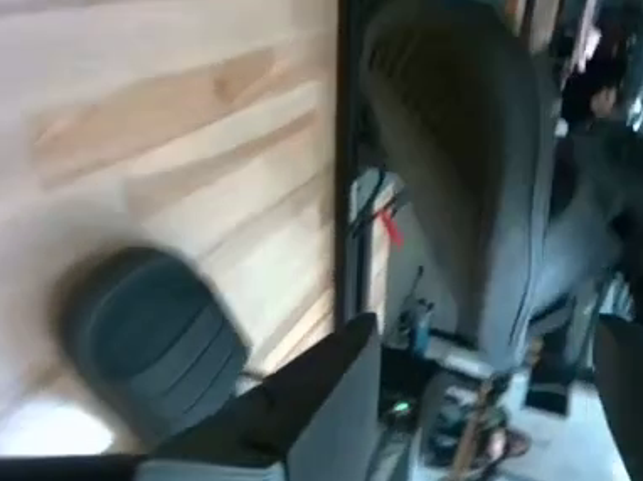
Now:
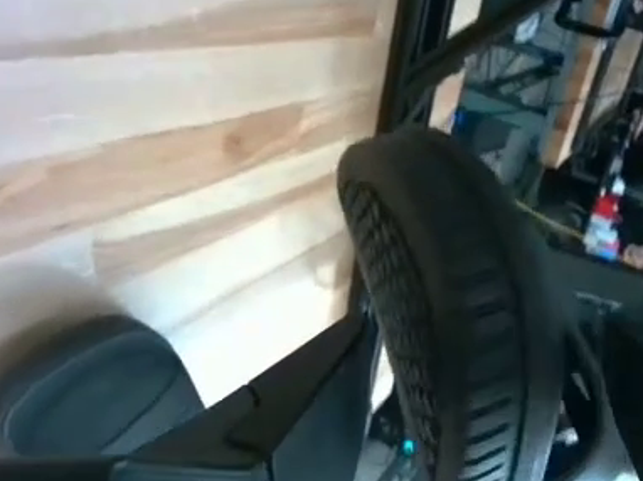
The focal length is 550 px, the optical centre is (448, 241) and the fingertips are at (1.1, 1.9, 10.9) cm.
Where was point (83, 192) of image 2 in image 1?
[109, 133]
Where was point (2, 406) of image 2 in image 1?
[79, 324]
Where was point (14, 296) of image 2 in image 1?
[69, 228]
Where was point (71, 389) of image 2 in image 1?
[130, 306]
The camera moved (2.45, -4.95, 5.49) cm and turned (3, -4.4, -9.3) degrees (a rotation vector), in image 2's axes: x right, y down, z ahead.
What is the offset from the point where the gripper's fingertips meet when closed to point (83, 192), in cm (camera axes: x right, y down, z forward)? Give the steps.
In image 1: (109, 133)
Lens distortion: small
With the camera's turn undone = (109, 133) rotated by (-3, 4.4, 9.3) degrees = (186, 119)
Shift in x = 186 - 83 = 103 px
Pixels from centre = 186 - 448 = -262 px
Depth = (focal length * move right - pixels from centre * move ahead) / shift = (550 * 2.45 - (-262) * 5.49) / 103 = (1347.5 - (-1438.38)) / 103 = 2785.88 / 103 = 27.0 cm
Right of the camera: about -18.1 cm
Down from the camera: about -2.4 cm
Offset = (right, down, depth) - fingertips = (-18.1, -2.4, 27.0) - (1.1, 1.9, 10.9) = (-19.2, -4.3, 16.1) cm
Between the fingers? no
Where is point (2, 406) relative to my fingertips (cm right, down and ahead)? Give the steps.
In image 1: (79, 324)
Lens distortion: small
With the camera's turn undone = (79, 324) rotated by (-3, 4.4, 9.3) degrees = (125, 294)
Shift in x = 125 - 2 = 123 px
Pixels from centre = 125 - 448 = -323 px
Depth = (focal length * move right - pixels from centre * move ahead) / shift = (550 * 2.45 - (-323) * 5.49) / 123 = (1347.5 - (-1773.27)) / 123 = 3120.77 / 123 = 25.4 cm
Right of the camera: about -20.9 cm
Down from the camera: about 7.8 cm
Offset = (right, down, depth) - fingertips = (-20.9, 7.8, 25.4) - (1.1, 1.9, 10.9) = (-22.0, 5.9, 14.5) cm
Between the fingers? no
